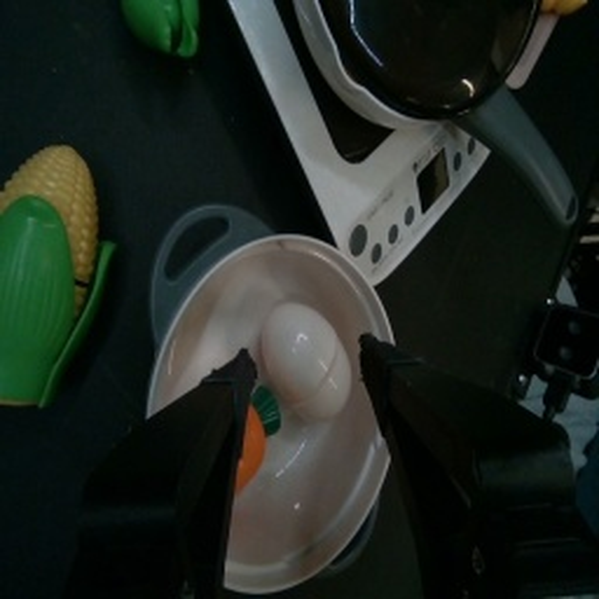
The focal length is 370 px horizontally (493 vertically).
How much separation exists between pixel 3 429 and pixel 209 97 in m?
0.14

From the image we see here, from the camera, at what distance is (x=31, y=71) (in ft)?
0.49

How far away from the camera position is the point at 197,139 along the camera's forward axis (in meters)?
0.18

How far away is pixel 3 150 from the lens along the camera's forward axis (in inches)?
5.86

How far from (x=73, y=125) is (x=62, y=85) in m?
0.01

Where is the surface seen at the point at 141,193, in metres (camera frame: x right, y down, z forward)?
(-0.073, -0.038, 0.169)

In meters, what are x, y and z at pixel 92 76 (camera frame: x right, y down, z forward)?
(-0.090, -0.074, 0.157)

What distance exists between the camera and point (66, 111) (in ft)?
0.51

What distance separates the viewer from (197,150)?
0.18 m

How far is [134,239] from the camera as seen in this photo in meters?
0.17

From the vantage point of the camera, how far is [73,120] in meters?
0.15

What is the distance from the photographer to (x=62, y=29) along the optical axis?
153 millimetres

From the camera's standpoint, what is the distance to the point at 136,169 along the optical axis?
0.17 metres

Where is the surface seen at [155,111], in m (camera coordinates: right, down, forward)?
(-0.067, -0.067, 0.170)
